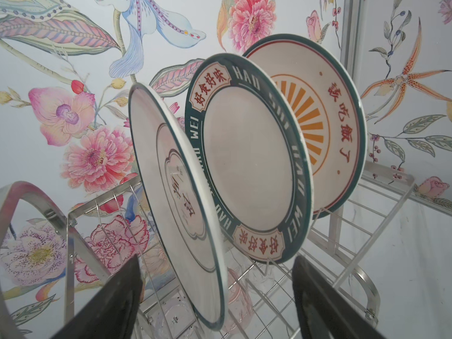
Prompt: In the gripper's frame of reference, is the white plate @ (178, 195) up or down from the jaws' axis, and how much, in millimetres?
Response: down 39

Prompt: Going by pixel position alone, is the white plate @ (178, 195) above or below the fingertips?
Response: Above

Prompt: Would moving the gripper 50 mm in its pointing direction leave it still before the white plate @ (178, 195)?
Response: Yes

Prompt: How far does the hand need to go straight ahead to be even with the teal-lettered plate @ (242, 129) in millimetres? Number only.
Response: 135

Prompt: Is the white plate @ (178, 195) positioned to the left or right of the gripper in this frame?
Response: left

